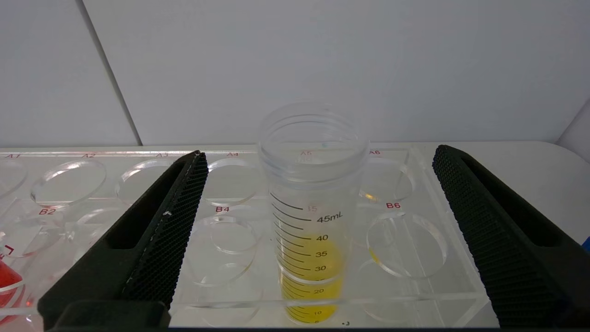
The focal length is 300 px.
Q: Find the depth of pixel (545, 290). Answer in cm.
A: 6.6 centimeters.
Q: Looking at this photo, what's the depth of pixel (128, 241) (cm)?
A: 8.3 centimeters.
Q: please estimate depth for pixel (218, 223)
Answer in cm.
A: 19.9 centimeters.
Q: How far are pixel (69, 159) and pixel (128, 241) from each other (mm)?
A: 221 millimeters.
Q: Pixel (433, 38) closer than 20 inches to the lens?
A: Yes.
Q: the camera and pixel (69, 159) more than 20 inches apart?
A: No.
